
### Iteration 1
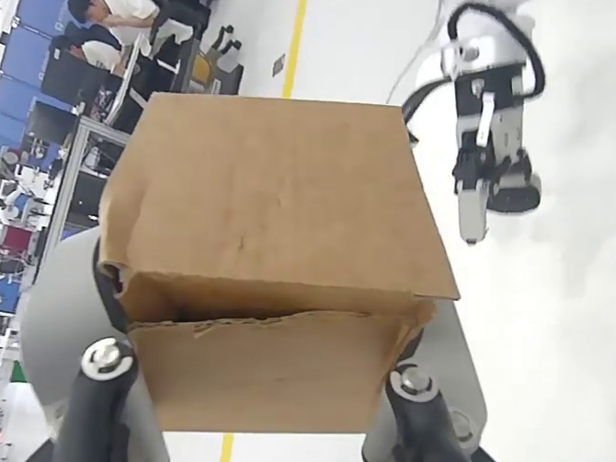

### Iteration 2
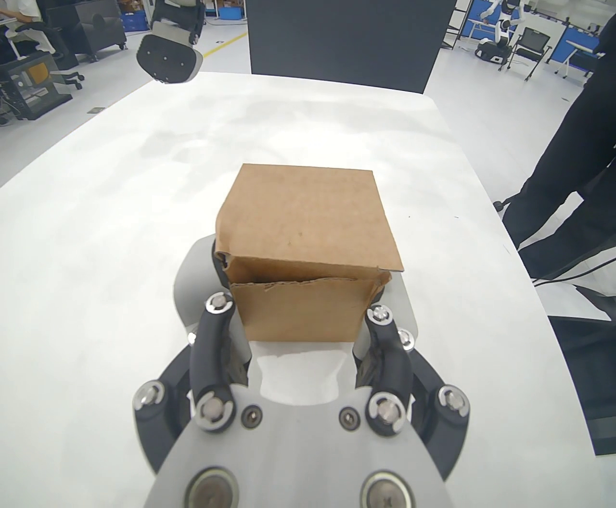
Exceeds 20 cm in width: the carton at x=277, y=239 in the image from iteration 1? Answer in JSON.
{"result": false}

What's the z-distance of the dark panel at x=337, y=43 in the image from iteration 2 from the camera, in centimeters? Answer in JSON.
{"result_cm": 83.4}

